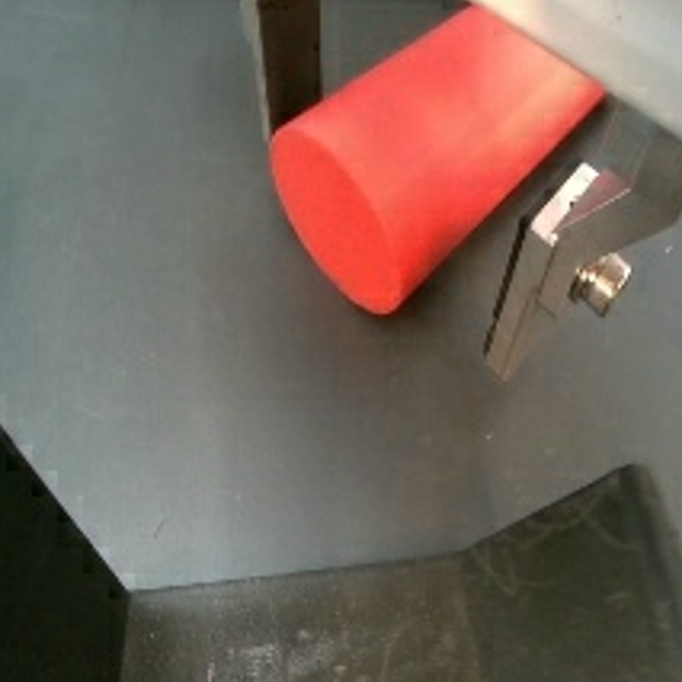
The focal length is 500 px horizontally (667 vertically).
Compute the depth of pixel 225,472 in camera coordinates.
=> ~12.5 centimetres
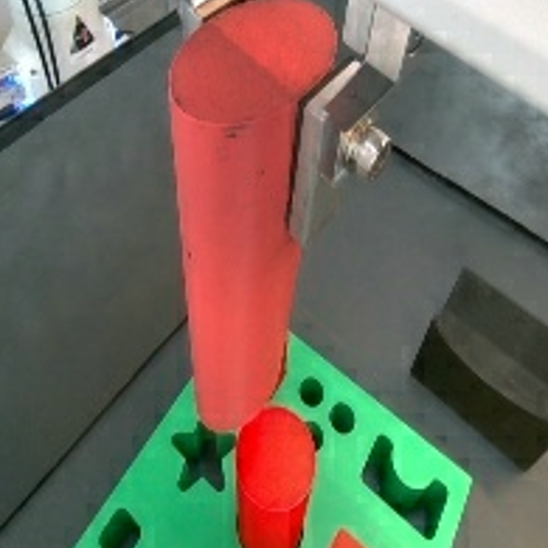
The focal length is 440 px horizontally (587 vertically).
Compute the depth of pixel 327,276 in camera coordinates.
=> ~52.9 centimetres
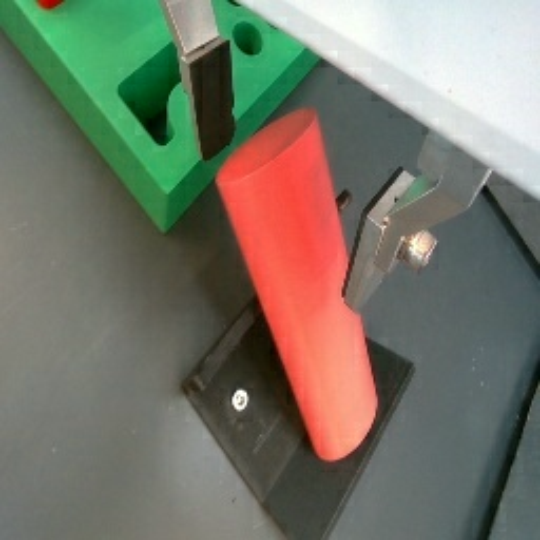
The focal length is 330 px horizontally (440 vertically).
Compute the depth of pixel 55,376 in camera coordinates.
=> ~19.3 centimetres
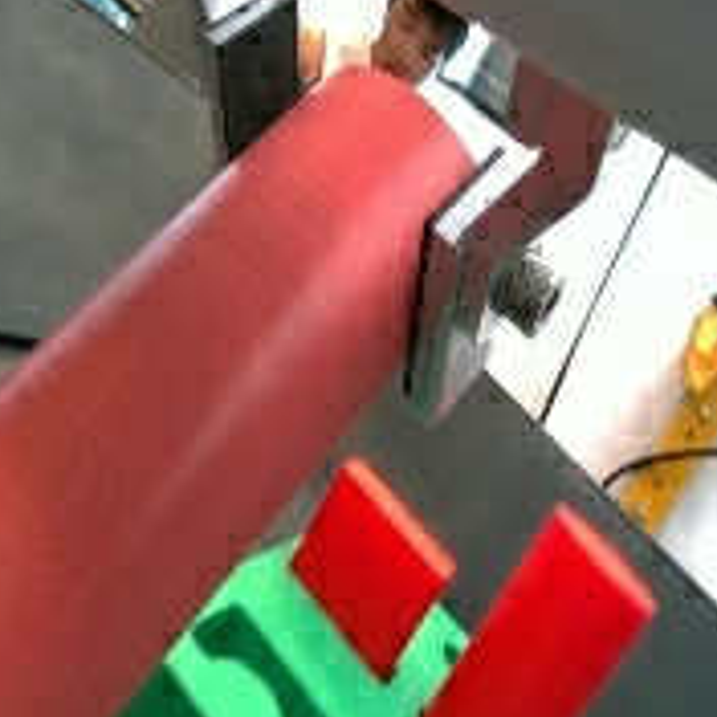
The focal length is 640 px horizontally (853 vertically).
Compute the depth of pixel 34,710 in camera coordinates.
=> ~8.2 centimetres
